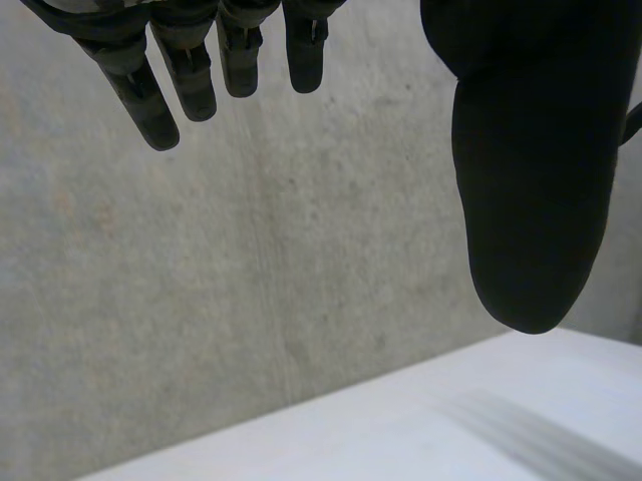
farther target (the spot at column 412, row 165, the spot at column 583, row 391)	The spot at column 412, row 165
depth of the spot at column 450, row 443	21.8 inches
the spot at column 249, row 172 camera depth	28.4 inches
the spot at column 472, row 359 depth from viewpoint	32.6 inches
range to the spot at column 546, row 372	28.3 inches
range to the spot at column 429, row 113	33.9 inches
